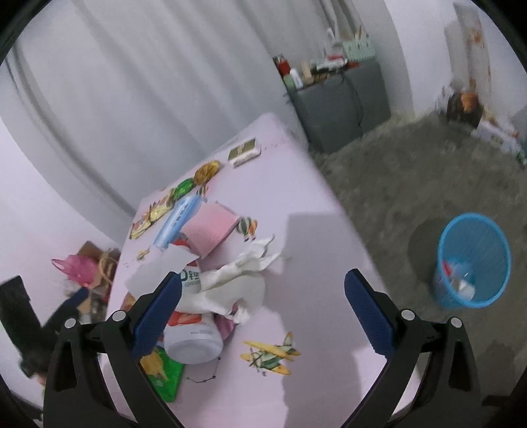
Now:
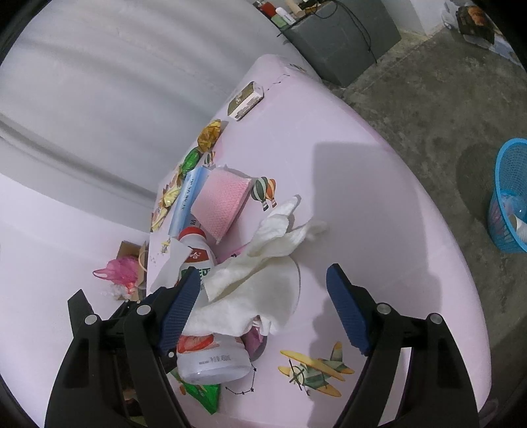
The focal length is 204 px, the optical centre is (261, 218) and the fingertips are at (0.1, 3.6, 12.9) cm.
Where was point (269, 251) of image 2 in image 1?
[247, 266]
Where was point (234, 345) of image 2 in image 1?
[215, 326]
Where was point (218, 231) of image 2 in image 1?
[205, 249]
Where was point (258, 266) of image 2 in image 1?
[238, 274]
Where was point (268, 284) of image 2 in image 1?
[242, 288]
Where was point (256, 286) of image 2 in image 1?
[234, 287]
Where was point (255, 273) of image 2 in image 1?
[235, 278]
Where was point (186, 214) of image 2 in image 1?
[176, 231]
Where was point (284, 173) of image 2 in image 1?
[265, 218]
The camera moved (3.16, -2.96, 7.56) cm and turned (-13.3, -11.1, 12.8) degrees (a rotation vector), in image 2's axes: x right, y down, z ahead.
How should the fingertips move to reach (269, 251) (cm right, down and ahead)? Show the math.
Match in image 1: (247, 266)
Lens distortion: small
With the camera's turn undone = (247, 266) rotated by (13.3, 11.1, -12.8) degrees = (292, 216)
Parallax in y = 216 - 251 = -35 px
Pixels from centre = 216 - 218 = -2 px
Depth = (focal length * move down - pixels from centre * move ahead) / parallax = (204 * (-2.96) - (-2) * 7.56) / (-35) = (-603.84 - (-15.12)) / (-35) = -588.72 / (-35) = 16.8 cm
Right of the camera = (x - centre x) * depth / focal length = (269 - 261) * 16.8 / 204 = 0.7 cm
Down from the camera = (y - centre y) * depth / focal length = (251 - 218) * 16.8 / 204 = 2.7 cm
Offset = (right, down, depth) - fingertips = (0.7, 2.7, 16.8) - (0.1, 3.6, 12.9) = (0.6, -0.9, 3.9) cm
Would closing now pinch that exact spot? no
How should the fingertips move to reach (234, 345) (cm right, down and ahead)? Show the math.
Match in image 1: (215, 326)
Lens distortion: significant, but it mostly cancels in the depth
With the camera's turn undone = (215, 326) rotated by (13.3, 11.1, -12.8) degrees = (275, 273)
Parallax in y = 273 - 345 = -72 px
Pixels from centre = 273 - 218 = 55 px
Depth = (focal length * move down - pixels from centre * move ahead) / parallax = (204 * (-2.96) - 55 * 7.56) / (-72) = (-603.84 - 415.8) / (-72) = -1019.64 / (-72) = 14.2 cm
Right of the camera ~ -2.2 cm
Down from the camera ~ 10.4 cm
Offset = (right, down, depth) - fingertips = (-2.2, 10.4, 14.2) - (0.1, 3.6, 12.9) = (-2.3, 6.8, 1.3) cm
Would closing now pinch that exact spot? no
